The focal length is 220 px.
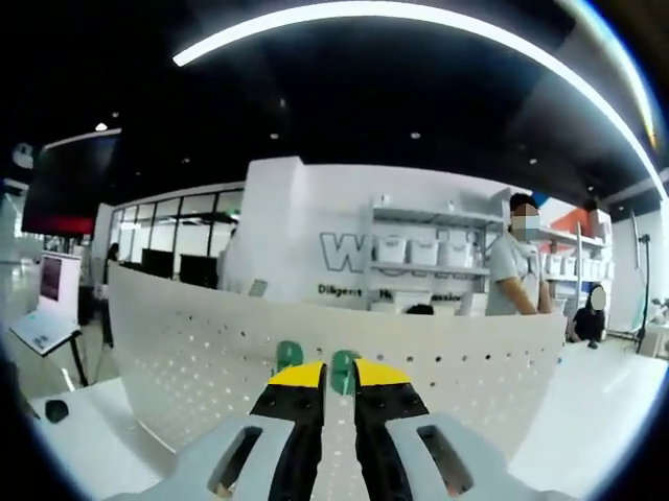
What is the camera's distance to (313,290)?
2716mm

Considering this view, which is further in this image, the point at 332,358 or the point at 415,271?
the point at 415,271

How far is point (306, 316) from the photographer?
184 mm

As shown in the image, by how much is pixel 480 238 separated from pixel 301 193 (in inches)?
95.11

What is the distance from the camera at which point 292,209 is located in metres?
2.63

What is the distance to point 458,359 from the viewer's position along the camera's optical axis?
0.526 ft

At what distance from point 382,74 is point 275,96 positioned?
1052 mm

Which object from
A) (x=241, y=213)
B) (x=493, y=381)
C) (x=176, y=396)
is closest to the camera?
(x=493, y=381)

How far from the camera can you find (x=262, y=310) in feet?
0.63

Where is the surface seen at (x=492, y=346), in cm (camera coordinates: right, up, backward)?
(14.2, -8.1, -15.5)

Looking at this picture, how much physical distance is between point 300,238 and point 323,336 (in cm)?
268.5

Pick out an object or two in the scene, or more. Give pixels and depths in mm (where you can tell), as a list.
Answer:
- plate [470,355]: 159 mm
- person [512,272]

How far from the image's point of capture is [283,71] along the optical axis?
4.612 ft

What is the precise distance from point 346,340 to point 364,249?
8.256 feet

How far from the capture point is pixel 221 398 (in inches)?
7.67

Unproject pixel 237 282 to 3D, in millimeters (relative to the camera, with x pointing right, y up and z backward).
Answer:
(-1232, -297, -2516)

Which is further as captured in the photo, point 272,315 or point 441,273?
point 441,273

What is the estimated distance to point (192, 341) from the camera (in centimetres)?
20.4
